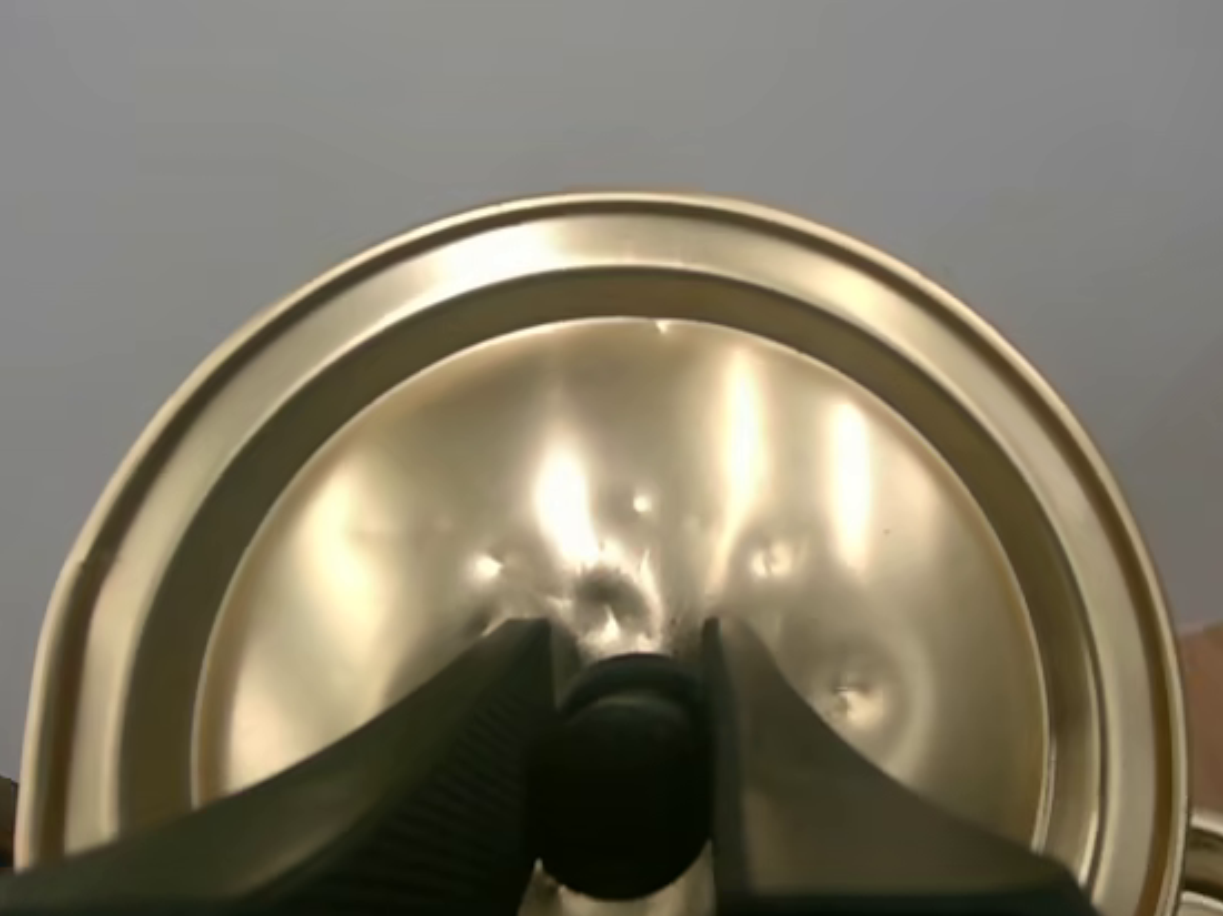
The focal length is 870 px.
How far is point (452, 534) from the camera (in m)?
0.141
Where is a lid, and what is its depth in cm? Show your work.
Location: (623, 416)
Edges: (100, 503), (1162, 604)
Size in pixels = sqrt((1162 - 100)**2 + (604 - 503)**2) = 1067 px
Actual size ~ 16.2 cm
Depth = focal length * actual size / size in pixels = 870 * 16.2 / 1067 = 13.2 cm
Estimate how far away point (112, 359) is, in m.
0.328
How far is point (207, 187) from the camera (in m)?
0.293
